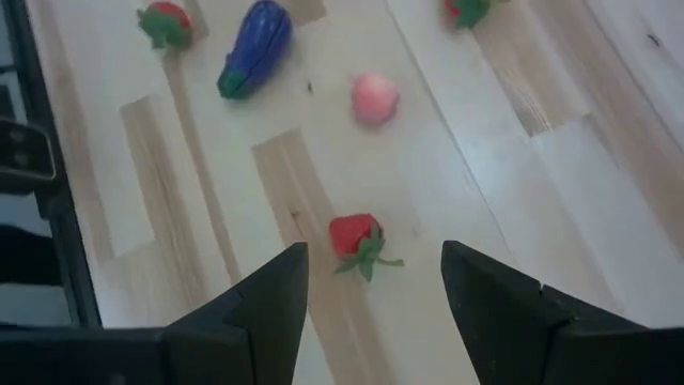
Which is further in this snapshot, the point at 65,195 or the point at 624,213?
the point at 65,195

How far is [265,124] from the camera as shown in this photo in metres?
0.26

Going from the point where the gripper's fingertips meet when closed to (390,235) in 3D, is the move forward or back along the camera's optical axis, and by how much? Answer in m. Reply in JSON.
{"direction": "forward", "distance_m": 0.121}

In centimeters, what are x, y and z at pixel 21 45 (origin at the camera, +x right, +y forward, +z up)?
(-27.2, 29.3, 12.6)

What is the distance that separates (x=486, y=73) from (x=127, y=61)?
27.7 centimetres

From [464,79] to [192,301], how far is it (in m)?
0.24

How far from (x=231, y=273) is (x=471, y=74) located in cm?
21.7

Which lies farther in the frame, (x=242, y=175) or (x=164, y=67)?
(x=164, y=67)

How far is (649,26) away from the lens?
0.23 metres

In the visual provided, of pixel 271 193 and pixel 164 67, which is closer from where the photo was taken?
pixel 271 193

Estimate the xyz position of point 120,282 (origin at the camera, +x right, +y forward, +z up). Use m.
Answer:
(-0.160, 0.247, -0.063)

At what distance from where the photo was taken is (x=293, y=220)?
240mm

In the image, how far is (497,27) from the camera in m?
0.25

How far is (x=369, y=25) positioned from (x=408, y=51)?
0.04 metres

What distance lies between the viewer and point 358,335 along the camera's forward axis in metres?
0.22

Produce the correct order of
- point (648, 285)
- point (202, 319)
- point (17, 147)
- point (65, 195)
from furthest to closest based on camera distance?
point (65, 195)
point (17, 147)
point (648, 285)
point (202, 319)

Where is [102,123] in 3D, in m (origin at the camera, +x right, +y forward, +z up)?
(-0.190, 0.271, 0.056)

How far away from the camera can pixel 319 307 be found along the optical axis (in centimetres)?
22.8

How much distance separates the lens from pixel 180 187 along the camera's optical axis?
0.834 feet

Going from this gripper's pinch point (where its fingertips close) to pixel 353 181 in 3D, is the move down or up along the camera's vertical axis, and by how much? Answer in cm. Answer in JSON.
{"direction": "up", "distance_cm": 2.8}

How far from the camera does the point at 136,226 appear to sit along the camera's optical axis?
25.3cm

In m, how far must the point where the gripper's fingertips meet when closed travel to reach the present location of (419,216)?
0.13

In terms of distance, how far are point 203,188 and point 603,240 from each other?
10.54 inches

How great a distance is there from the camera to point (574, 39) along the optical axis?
0.783 feet

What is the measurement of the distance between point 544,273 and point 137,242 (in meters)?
0.28

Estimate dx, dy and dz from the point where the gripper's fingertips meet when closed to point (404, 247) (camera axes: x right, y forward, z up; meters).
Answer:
(0.029, 0.119, -0.016)

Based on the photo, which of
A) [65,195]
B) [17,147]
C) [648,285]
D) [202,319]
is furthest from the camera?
[65,195]
